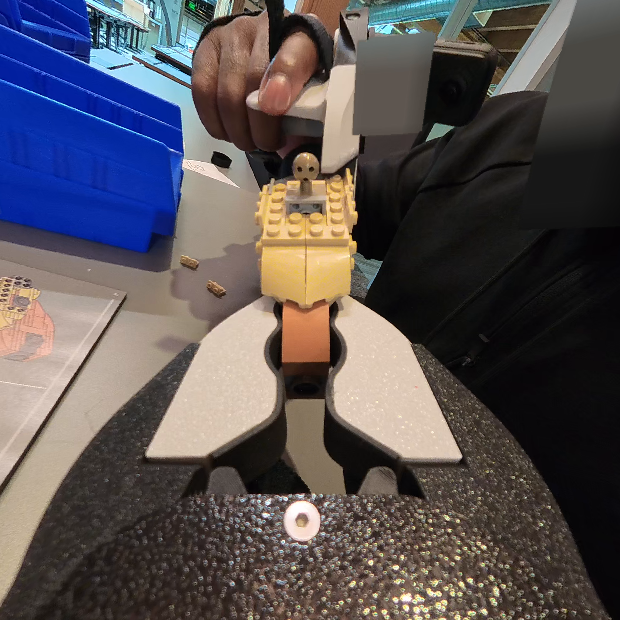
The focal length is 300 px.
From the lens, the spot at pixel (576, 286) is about 210 millimetres away.
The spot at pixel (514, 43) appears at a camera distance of 3857 millimetres.
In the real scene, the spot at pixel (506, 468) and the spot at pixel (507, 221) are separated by 262 millimetres, point to point.
